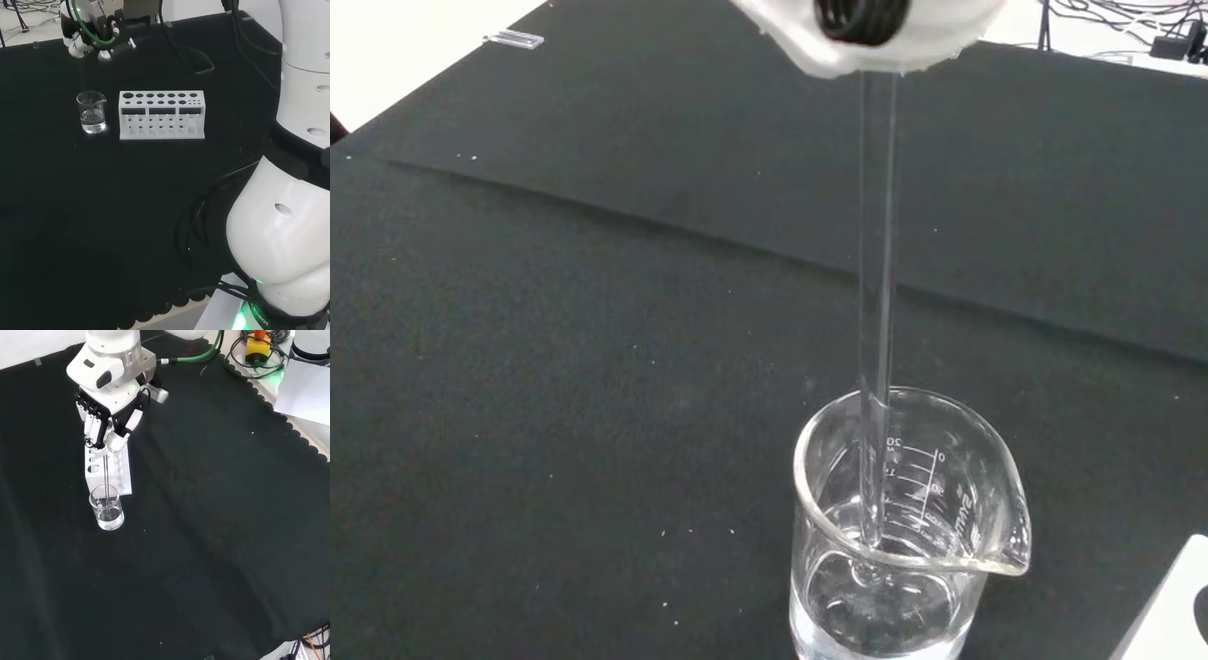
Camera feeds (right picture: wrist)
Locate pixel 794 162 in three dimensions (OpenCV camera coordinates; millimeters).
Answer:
(14, -112, 558)

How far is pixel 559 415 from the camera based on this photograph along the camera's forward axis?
0.40 m

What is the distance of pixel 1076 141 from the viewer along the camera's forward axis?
0.58 m

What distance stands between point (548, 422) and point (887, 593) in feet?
0.66

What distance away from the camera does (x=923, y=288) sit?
1.529ft

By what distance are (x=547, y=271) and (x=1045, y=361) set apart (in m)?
0.27

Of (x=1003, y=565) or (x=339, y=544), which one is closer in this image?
(x=1003, y=565)

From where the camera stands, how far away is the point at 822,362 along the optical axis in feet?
1.39

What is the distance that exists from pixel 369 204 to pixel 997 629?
427 millimetres

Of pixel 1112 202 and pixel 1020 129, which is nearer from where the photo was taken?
pixel 1112 202

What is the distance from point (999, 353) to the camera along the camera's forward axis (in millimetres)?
431

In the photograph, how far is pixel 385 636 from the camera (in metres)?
0.32

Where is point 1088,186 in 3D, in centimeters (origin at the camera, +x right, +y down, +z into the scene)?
(20.4, -9.4, 54.5)

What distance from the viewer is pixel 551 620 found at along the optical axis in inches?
12.64

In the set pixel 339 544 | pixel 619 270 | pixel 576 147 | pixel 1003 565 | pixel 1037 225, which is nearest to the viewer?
pixel 1003 565

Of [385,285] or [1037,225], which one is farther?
[1037,225]

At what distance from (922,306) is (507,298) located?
0.735 ft

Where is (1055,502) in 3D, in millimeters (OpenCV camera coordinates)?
(122, 74, 365)

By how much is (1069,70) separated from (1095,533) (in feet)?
1.42

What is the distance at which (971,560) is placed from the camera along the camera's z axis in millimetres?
237

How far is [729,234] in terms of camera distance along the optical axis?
1.641 ft

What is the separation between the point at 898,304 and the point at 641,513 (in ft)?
0.60

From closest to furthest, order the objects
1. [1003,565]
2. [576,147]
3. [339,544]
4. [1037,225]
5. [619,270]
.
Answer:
[1003,565]
[339,544]
[619,270]
[1037,225]
[576,147]
